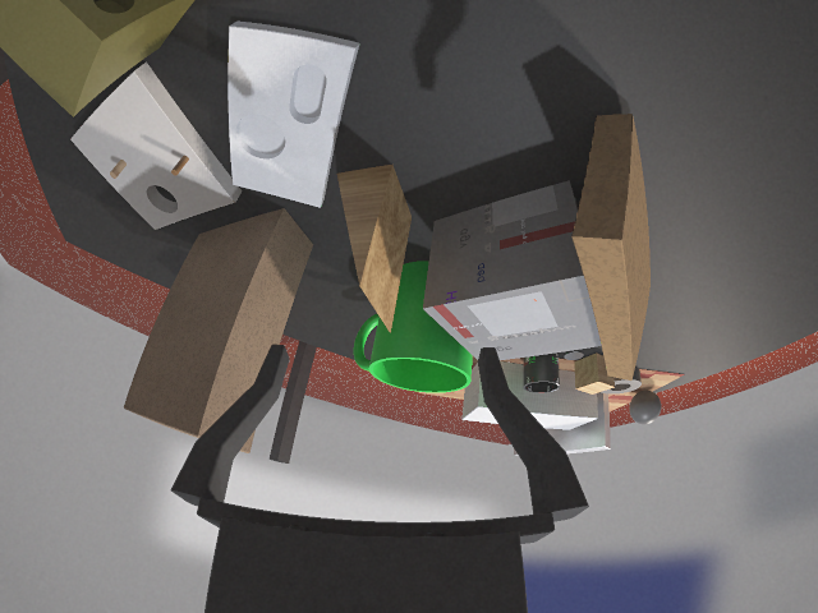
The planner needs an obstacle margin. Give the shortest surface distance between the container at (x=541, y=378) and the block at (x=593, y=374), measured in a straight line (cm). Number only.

2.6

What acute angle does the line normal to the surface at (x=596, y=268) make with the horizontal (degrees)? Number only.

69

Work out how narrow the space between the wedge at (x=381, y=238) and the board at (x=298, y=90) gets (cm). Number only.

0.5

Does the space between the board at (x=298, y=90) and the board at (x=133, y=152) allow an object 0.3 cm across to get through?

yes

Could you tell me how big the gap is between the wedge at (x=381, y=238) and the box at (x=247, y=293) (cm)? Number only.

5.3

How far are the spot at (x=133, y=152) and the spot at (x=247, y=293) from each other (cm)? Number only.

14.6

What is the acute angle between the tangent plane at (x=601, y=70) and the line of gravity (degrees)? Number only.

90

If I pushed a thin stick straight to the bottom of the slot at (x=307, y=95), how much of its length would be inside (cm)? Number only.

0.7

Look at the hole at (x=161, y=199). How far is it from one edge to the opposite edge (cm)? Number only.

3.3

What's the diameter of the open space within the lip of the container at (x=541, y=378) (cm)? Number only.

4.0

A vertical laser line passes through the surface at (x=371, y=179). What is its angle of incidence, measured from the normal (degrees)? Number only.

90

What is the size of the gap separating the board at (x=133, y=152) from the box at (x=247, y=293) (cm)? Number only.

2.6

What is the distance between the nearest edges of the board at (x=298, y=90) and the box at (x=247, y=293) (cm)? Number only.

2.0

